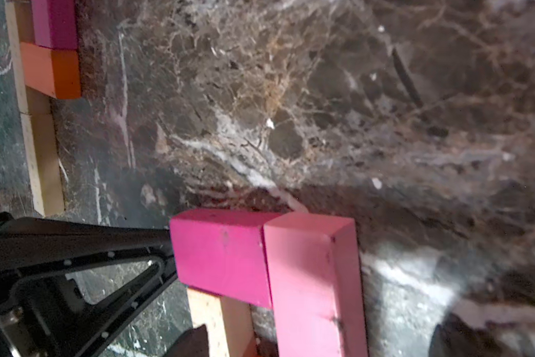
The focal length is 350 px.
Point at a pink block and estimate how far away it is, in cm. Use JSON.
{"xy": [311, 244], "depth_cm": 10.5}
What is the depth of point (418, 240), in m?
0.099
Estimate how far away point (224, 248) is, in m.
0.132
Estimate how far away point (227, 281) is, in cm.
13.4
